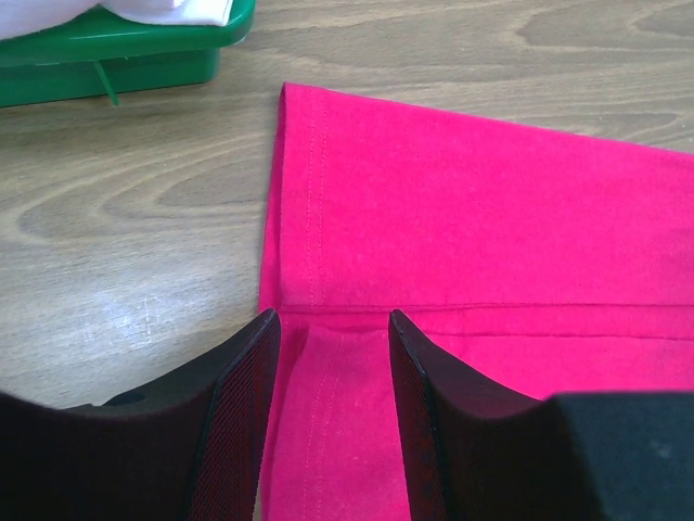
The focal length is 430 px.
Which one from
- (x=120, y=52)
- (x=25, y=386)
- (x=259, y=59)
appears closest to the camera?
(x=120, y=52)

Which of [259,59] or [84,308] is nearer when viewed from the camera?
[84,308]

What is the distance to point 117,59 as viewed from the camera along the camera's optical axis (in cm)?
16.2

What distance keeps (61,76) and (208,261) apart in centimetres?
9.4

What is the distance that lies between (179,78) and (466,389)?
0.190 m

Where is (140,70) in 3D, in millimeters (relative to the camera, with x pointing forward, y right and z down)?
(177, -88, -82)

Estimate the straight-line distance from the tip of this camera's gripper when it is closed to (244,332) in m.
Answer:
0.037

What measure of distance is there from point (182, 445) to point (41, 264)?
16.5 cm

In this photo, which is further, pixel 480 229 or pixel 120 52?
pixel 480 229

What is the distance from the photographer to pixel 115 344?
0.186 meters

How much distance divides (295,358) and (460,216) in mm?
120

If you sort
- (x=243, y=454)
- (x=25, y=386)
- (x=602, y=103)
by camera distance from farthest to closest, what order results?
(x=602, y=103) > (x=25, y=386) > (x=243, y=454)

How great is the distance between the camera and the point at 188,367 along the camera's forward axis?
0.307 feet

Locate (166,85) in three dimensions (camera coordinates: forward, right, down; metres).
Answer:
(0.200, -0.087, -0.086)

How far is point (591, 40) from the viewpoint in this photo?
0.293 metres

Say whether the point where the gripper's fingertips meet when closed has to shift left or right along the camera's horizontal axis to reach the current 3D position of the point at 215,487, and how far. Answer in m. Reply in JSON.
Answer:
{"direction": "left", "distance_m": 0.018}

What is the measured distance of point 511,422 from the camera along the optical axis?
4.1 centimetres

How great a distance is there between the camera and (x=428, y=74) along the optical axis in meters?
0.251

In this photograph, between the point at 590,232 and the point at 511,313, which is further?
the point at 590,232

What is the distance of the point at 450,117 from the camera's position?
9.80 inches

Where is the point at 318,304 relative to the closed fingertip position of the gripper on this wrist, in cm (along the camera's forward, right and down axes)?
(6.2, -0.9, 0.0)

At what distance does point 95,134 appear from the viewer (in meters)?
0.195

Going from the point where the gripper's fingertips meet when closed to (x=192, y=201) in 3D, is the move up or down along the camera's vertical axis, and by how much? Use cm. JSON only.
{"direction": "up", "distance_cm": 5.0}

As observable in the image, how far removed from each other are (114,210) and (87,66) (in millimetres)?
60

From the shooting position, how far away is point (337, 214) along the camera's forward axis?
0.722 feet

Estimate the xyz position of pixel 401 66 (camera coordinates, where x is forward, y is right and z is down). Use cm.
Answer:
(24.7, 3.0, -11.6)

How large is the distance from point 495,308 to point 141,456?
0.216 meters
